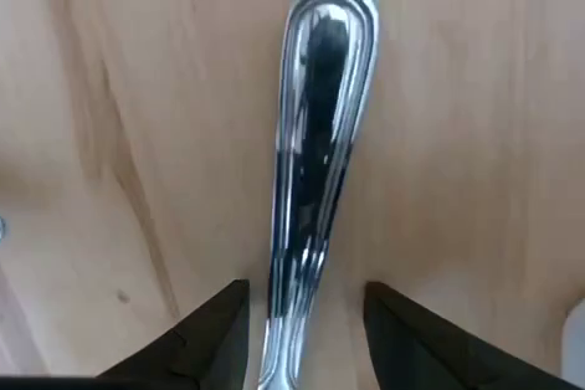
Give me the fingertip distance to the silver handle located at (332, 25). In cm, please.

6.6 centimeters

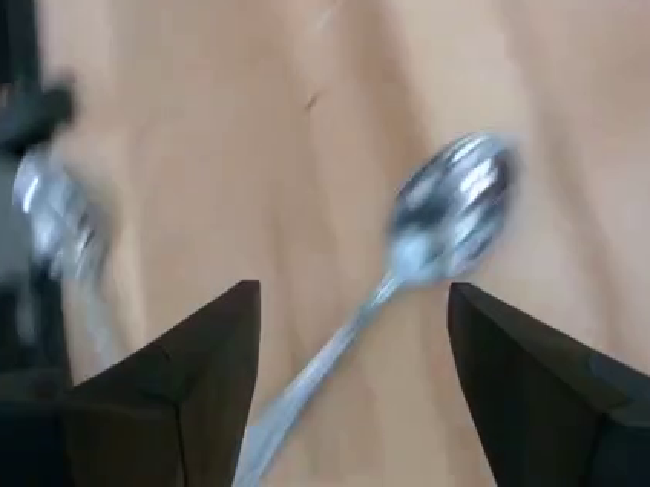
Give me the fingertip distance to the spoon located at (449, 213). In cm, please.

7.9 centimeters

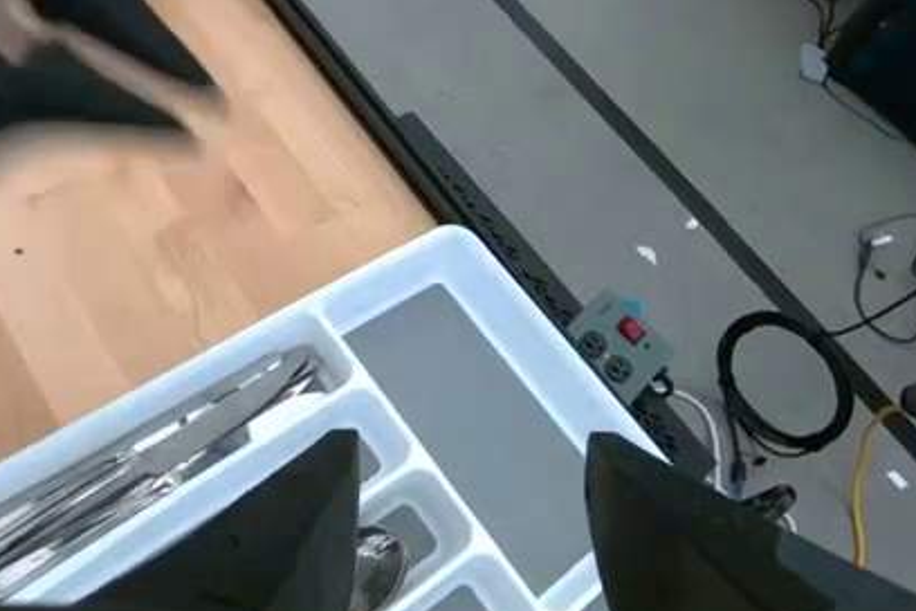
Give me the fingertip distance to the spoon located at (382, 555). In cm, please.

31.6 centimeters

